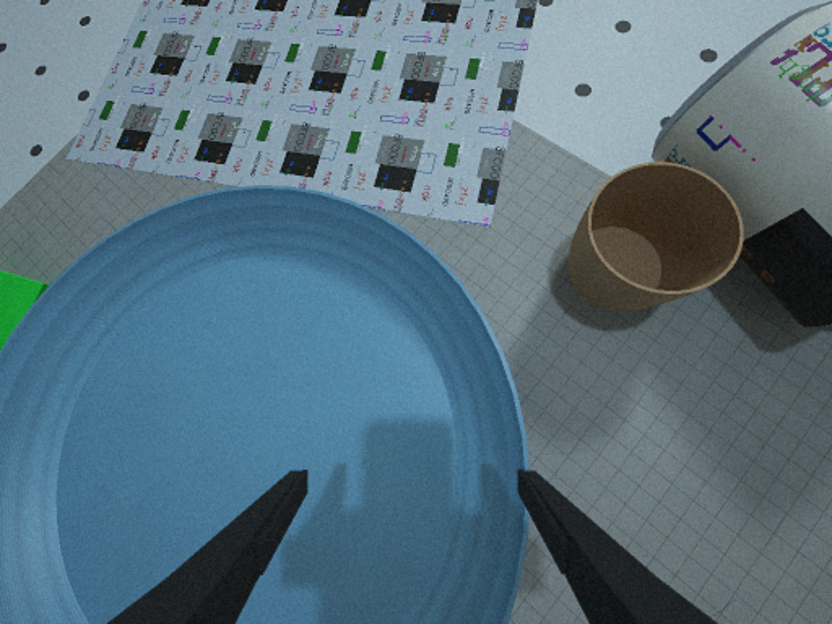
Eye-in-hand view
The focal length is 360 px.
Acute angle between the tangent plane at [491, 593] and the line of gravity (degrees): 43°
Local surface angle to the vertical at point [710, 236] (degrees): 3°
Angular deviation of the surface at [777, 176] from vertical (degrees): 31°
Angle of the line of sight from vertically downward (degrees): 15°
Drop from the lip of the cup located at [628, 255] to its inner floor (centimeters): 4.6cm
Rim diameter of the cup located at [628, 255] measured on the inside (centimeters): 5.4cm
